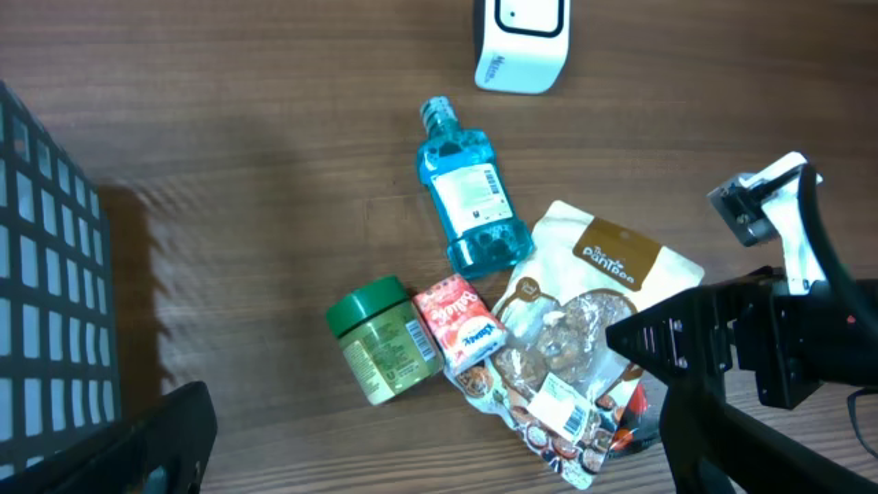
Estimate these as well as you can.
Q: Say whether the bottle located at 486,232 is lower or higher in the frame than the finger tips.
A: The bottle located at 486,232 is higher in the frame.
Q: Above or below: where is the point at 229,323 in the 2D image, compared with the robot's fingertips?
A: In the 2D image, the point at 229,323 is above the robot's fingertips.
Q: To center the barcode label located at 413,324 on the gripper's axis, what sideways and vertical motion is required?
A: Shift 21 mm to the left and 129 mm down.
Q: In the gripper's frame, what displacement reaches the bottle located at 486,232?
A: Measured from the fingertips in the gripper's frame, the bottle located at 486,232 lies 40 mm to the right, 91 mm down and 293 mm forward.
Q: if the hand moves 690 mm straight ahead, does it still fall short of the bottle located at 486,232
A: Nope.
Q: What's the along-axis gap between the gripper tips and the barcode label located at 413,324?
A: 208 mm or so.
